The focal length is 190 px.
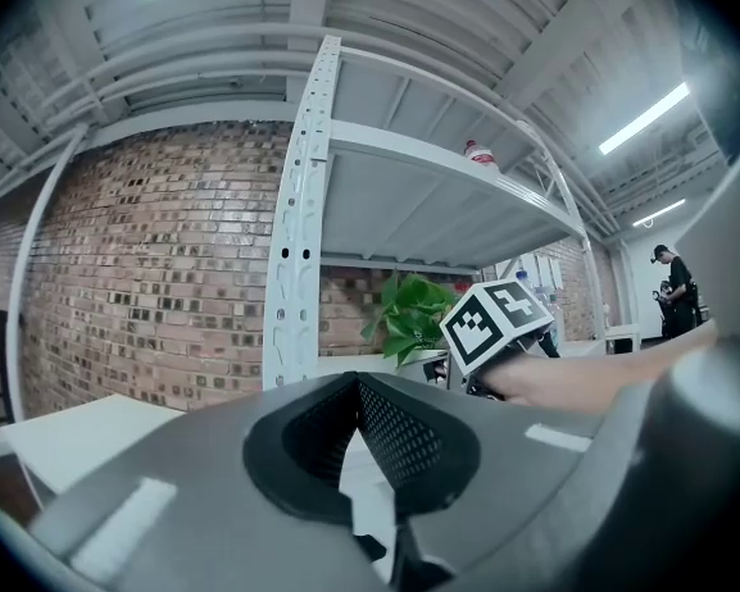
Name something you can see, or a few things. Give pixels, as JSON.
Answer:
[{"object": "plant", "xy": [408, 314]}]

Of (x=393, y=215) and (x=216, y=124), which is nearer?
(x=393, y=215)

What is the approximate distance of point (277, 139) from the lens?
2.749ft

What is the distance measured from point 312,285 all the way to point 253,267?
27.96 inches

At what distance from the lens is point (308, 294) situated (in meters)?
0.177

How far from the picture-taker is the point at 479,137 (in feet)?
1.978

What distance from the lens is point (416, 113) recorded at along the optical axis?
0.522 metres

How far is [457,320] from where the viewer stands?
0.195 meters

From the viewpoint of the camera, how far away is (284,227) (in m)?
0.178

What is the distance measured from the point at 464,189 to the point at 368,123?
490mm

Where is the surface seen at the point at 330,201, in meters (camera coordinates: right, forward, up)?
(-0.092, 0.414, 0.220)

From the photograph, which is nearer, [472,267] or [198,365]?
[198,365]

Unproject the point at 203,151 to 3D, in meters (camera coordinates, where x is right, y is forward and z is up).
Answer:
(-0.932, 0.691, 0.801)

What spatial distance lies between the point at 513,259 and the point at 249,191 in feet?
4.485

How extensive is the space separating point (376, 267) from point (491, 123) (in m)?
0.779

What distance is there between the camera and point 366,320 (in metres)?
0.851

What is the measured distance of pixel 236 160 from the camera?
0.751 m
